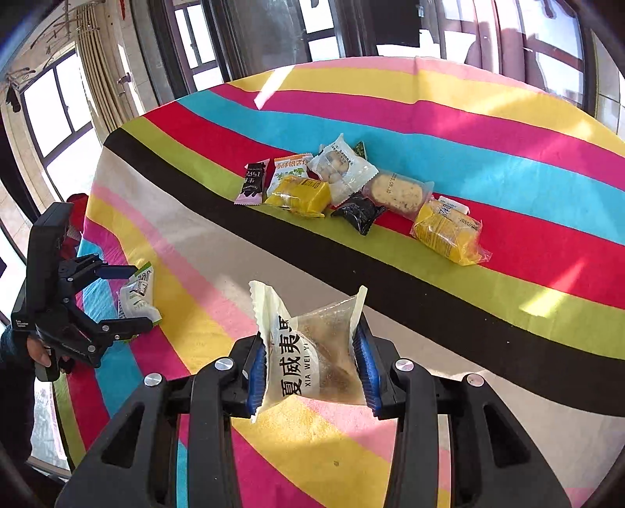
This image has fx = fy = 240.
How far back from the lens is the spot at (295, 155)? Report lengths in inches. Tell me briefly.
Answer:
The range from the camera to the spot at (295, 155) is 11.9in.
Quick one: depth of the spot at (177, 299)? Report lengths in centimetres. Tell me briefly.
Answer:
The z-distance from the camera to the spot at (177, 299) is 21.1cm.
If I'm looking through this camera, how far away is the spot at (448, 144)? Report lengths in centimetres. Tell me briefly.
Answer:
Looking through the camera, the spot at (448, 144) is about 21.0cm away.
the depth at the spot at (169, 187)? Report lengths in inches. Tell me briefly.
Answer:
The estimated depth of the spot at (169, 187) from the camera is 13.4in.
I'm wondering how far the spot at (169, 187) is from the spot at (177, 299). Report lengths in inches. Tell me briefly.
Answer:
The spot at (169, 187) lies at a distance from the spot at (177, 299) of about 9.2in.
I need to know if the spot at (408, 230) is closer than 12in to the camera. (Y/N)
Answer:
Y
